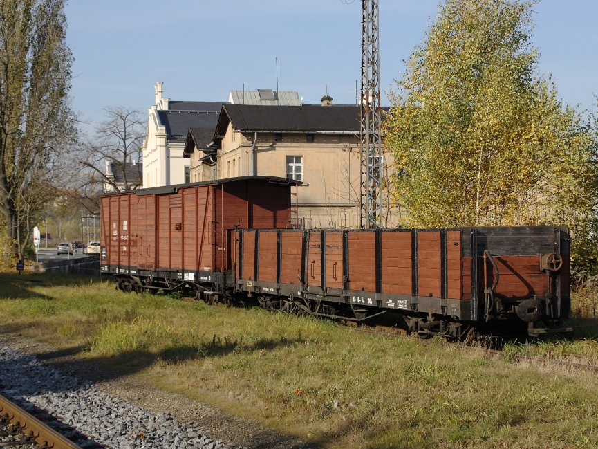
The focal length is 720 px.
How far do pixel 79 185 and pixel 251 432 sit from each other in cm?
6201

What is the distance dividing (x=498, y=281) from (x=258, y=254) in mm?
7648

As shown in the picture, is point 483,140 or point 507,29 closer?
point 483,140

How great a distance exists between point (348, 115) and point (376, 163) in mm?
18641

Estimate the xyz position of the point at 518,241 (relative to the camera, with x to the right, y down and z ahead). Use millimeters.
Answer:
(3690, 291, 11979)

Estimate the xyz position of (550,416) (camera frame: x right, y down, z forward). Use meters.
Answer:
(2.62, 1.99, 7.39)

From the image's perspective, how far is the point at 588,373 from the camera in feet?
30.4

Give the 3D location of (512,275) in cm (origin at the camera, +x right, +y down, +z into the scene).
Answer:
(357, 84, 1189)

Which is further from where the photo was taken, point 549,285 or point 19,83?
point 19,83

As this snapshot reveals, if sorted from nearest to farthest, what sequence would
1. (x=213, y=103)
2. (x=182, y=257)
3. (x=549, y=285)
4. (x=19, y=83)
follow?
(x=549, y=285), (x=182, y=257), (x=19, y=83), (x=213, y=103)

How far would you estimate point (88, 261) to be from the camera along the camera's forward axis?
40.2 m

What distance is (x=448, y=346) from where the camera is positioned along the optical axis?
465 inches

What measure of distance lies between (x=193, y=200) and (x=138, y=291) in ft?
18.0

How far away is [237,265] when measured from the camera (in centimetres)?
1901

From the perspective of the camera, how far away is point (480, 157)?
1982 centimetres

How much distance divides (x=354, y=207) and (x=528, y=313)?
28578 mm

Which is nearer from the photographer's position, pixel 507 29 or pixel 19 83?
pixel 507 29

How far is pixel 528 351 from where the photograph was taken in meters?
11.7

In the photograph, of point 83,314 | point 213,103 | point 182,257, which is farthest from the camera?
point 213,103

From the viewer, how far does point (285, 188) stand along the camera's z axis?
20.7 metres

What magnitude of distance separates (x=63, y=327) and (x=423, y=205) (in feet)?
34.3

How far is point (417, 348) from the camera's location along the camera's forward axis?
38.6 ft

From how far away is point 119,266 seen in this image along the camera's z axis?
2547cm
